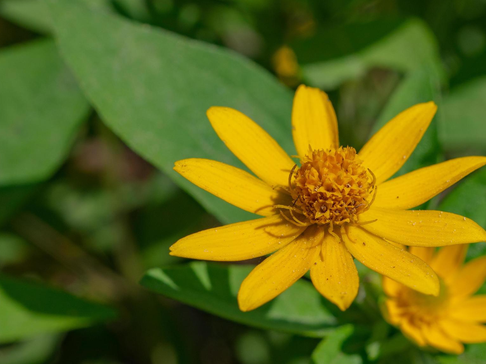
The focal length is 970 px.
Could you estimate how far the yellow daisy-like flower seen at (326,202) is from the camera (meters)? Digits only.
0.089
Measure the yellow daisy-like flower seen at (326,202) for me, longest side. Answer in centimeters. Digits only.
2.9
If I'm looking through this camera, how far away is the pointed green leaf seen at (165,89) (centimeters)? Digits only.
9.7
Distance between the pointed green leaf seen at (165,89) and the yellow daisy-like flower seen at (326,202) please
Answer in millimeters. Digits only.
21
